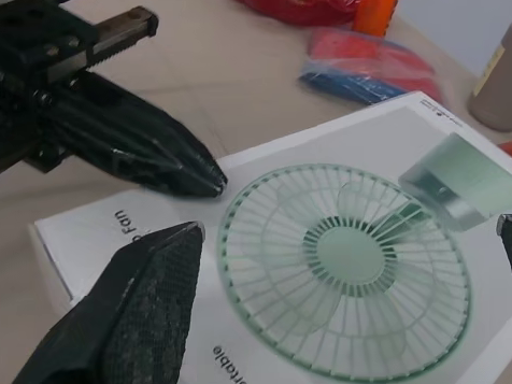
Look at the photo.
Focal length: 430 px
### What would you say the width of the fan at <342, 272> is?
Roughly 0.108 meters.

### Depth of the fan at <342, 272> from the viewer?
I'd estimate 0.173 meters.

